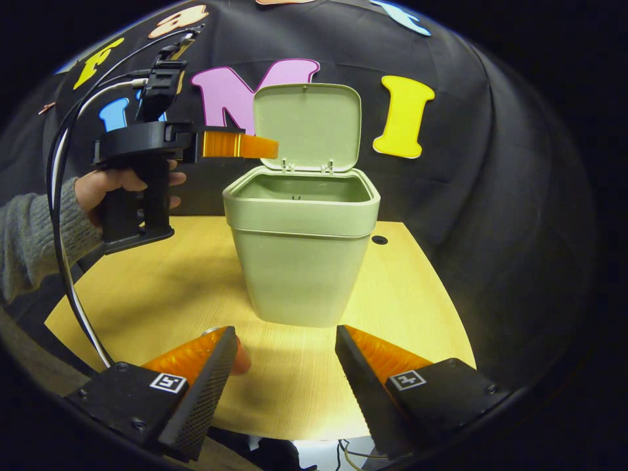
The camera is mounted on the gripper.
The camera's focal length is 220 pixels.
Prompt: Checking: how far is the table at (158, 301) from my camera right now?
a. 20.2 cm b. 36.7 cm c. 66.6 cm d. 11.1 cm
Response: b.

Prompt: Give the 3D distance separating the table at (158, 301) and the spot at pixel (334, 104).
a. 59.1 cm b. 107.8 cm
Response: a.

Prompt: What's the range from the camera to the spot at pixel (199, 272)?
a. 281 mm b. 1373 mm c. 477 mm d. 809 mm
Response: c.

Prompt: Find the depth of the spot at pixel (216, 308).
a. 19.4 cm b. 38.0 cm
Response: b.

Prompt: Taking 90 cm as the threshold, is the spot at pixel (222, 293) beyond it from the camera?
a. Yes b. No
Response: b.

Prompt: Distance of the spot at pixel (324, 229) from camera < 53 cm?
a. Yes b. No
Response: a.

